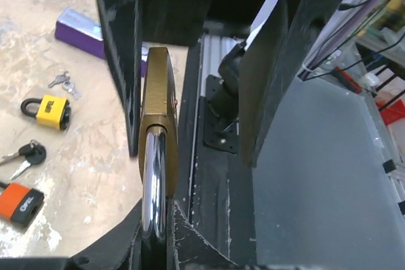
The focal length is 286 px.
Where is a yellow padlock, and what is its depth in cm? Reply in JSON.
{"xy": [46, 112], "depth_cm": 41.2}
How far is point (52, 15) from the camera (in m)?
0.561
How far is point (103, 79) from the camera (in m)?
0.522
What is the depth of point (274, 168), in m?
0.558
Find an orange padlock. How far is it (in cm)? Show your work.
Pixel: (10, 199)
Endpoints: (0, 217), (15, 183)
Span in pixels = √((15 - 0)² + (217 - 183)²) = 37 px
Real span ≈ 4.4 cm
Depth = focal length × real span / span in pixels = 286 × 4.4 / 37 = 34.0 cm
